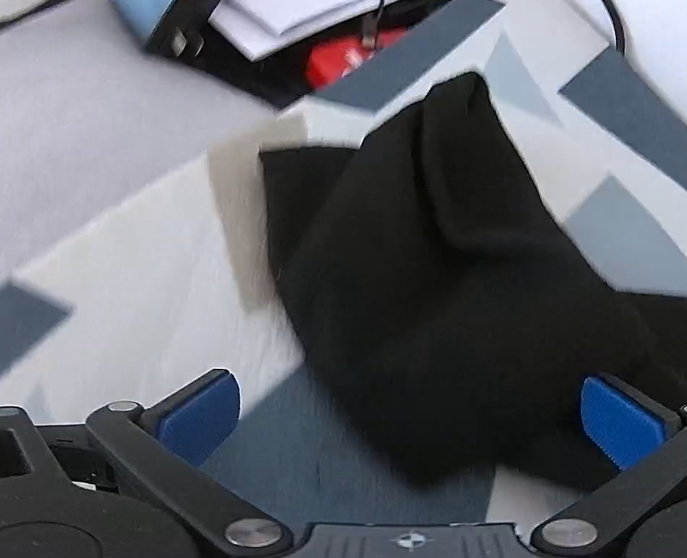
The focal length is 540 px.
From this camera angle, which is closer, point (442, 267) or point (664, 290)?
point (442, 267)

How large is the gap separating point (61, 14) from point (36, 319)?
0.171 metres

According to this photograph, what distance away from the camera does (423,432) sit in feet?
0.553

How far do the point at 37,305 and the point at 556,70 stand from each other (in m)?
0.294

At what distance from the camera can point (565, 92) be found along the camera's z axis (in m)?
0.285

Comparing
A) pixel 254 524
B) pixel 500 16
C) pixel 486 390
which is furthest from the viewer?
pixel 500 16

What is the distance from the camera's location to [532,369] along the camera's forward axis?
16.1cm

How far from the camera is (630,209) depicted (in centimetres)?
25.5

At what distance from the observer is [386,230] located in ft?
0.635

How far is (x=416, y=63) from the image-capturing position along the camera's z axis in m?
0.269

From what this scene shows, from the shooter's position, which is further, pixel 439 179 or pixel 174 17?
pixel 174 17

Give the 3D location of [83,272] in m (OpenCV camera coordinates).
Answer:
(-0.089, -0.001, 0.171)

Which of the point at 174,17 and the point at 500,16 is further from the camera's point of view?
the point at 500,16

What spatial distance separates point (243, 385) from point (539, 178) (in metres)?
0.171

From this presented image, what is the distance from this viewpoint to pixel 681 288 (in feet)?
0.781

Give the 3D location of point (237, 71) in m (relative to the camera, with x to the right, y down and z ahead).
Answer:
(-0.056, -0.105, 0.260)

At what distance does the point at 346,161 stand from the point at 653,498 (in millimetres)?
169

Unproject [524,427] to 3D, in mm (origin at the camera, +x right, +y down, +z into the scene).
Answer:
(57, 48, 162)

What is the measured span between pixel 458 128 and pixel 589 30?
19.2 centimetres

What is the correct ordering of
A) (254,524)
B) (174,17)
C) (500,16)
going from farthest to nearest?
(500,16) → (174,17) → (254,524)

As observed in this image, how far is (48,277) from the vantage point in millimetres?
165

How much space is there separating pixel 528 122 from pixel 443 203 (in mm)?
109

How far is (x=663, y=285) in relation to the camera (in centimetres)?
23.6
